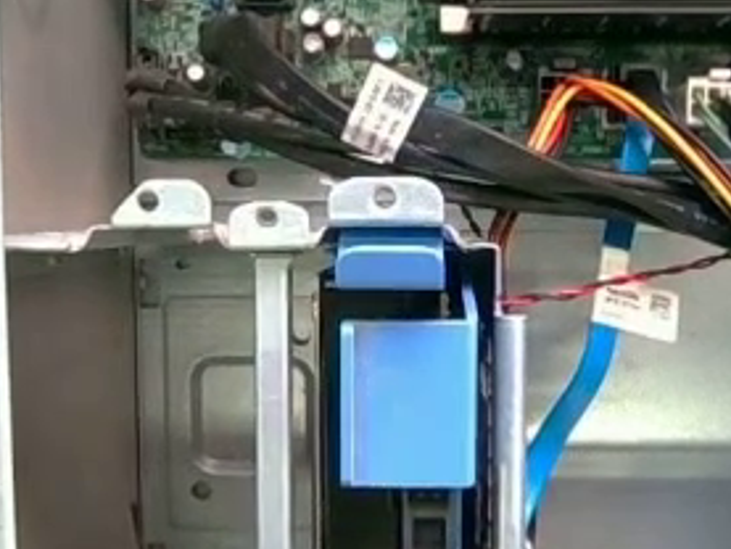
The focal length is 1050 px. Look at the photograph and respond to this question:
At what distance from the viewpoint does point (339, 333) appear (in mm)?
163

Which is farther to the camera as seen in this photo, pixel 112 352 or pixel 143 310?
pixel 143 310

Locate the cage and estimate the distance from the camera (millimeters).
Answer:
[212, 473], 319 millimeters

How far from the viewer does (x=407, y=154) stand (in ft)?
0.767

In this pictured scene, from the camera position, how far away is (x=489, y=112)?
29.4 centimetres

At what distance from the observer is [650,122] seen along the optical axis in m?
0.251

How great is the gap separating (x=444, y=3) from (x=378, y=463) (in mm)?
154

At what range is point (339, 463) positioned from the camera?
16.4 cm

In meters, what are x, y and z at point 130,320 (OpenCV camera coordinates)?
(-0.069, 0.014, 0.311)

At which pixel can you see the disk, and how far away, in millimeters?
(407, 405), 161 millimeters

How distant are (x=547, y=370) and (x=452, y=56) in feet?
0.314

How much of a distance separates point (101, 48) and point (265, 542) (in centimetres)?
15.7

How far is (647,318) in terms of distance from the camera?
0.850ft

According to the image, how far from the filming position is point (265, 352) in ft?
0.538

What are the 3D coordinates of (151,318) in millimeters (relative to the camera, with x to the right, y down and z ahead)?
(-64, 13, 317)

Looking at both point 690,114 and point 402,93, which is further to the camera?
point 690,114

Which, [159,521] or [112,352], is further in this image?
[159,521]

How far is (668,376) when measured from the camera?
0.315 m

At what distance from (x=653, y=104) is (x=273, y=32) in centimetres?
9.7
